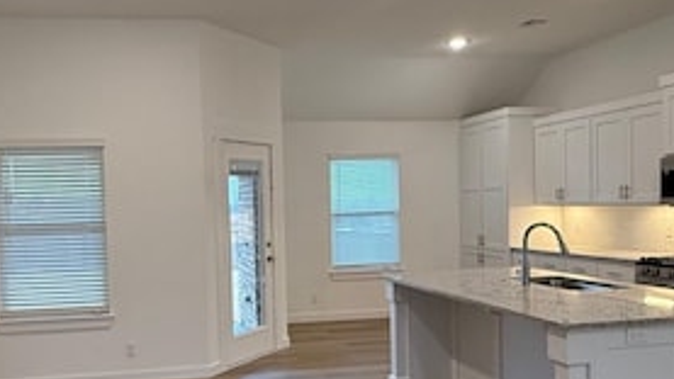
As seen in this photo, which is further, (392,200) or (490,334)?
(392,200)

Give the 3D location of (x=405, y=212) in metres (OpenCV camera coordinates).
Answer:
(0.78, 0.31, 8.46)

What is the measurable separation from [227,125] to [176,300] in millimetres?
1573

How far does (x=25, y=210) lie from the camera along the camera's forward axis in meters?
4.97

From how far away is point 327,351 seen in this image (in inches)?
254

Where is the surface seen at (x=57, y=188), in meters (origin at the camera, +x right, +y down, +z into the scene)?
(-2.22, -0.01, 5.04)

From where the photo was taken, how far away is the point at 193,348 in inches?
210

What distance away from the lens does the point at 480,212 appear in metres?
8.16

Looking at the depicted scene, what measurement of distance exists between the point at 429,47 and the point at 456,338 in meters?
3.16

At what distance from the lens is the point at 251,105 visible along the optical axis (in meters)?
6.12

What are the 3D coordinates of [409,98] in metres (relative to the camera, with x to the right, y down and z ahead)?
(0.78, -1.04, 8.09)

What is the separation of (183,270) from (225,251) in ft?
1.51

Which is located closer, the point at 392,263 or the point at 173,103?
the point at 173,103

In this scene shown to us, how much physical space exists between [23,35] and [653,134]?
17.0 ft

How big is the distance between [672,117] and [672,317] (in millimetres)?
3179

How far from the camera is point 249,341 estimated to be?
5997mm

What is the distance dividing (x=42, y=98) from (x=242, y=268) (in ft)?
7.50

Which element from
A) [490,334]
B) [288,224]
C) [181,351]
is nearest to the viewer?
[490,334]

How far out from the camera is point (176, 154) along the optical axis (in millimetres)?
5314

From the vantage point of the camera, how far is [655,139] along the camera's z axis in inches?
239

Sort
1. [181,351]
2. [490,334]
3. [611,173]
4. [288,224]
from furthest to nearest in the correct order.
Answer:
[288,224], [611,173], [181,351], [490,334]

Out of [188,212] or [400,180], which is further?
[400,180]

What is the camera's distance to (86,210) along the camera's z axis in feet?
16.8
